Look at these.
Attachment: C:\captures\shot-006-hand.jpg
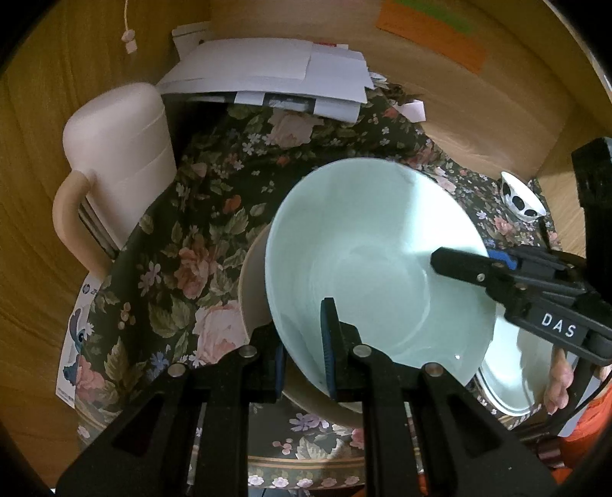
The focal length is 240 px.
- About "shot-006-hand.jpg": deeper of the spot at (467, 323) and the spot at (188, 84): the spot at (188, 84)
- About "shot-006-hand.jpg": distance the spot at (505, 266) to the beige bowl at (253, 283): 14.4 cm
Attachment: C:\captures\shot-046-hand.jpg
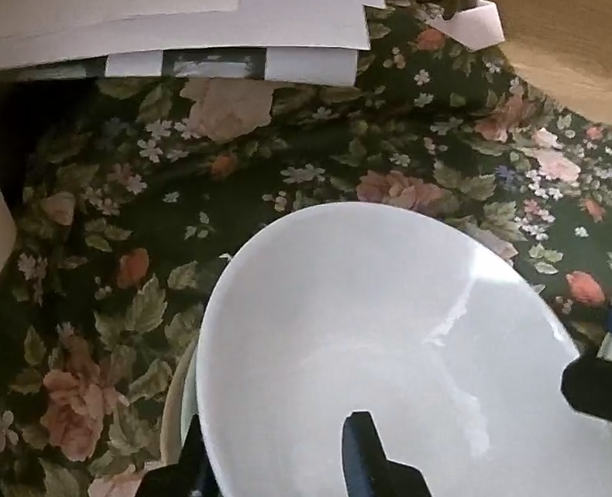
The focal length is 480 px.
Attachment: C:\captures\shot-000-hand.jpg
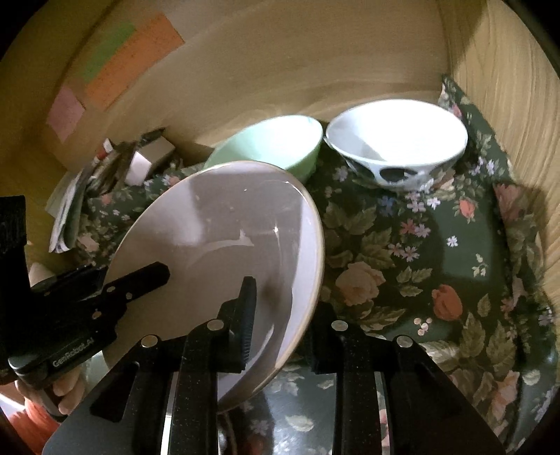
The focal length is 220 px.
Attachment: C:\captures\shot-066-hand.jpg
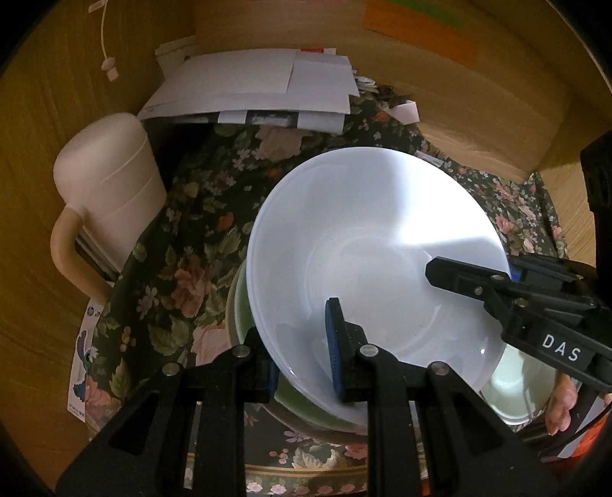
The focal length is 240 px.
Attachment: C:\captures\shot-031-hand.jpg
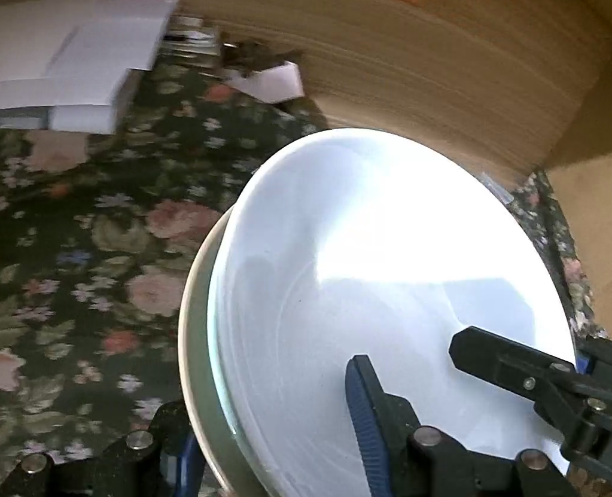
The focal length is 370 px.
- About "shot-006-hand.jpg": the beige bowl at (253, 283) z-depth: 12.8 cm
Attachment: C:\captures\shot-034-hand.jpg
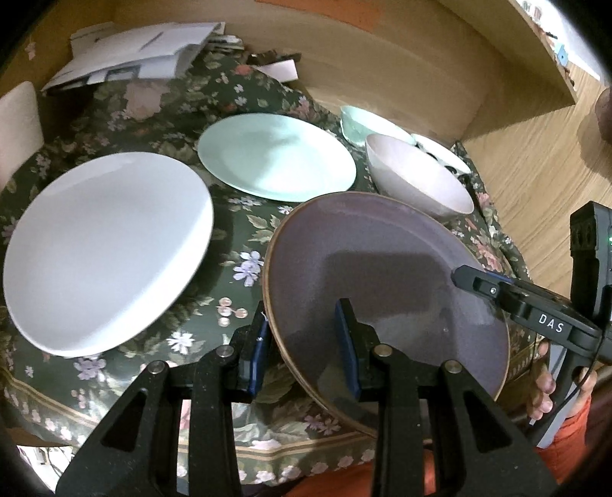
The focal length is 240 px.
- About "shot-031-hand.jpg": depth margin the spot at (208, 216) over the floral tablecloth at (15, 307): 11.0 cm
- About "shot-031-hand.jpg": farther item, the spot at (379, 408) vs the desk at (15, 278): the desk at (15, 278)
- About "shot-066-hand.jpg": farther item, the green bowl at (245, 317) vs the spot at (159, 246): the spot at (159, 246)
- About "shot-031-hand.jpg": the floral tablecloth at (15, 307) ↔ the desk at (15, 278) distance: 2.5 cm
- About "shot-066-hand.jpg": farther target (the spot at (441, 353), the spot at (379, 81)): the spot at (379, 81)
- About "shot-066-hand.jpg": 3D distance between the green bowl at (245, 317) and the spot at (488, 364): 13.4 cm
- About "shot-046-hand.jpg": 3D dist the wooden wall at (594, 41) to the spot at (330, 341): 43.0 cm
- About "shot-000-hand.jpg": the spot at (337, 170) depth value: 22.8 cm
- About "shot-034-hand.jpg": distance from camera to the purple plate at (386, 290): 16.0 cm
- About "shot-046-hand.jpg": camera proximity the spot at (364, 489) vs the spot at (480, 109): the spot at (364, 489)
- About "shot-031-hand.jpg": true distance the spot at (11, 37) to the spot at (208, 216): 22.1 cm
